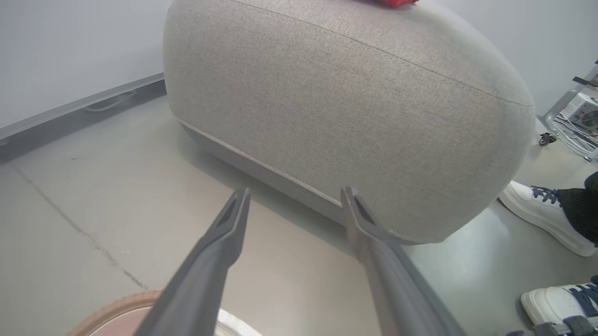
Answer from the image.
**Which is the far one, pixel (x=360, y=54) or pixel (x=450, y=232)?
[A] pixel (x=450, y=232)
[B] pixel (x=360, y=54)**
[A] pixel (x=450, y=232)

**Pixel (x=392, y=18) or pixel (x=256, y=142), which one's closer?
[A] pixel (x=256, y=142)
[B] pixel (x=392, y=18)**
[B] pixel (x=392, y=18)

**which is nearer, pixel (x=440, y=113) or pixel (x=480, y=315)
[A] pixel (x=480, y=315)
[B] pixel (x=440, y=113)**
[B] pixel (x=440, y=113)

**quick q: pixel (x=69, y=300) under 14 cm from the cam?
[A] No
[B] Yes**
[A] No

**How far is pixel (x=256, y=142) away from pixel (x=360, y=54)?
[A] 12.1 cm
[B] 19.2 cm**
[B] 19.2 cm

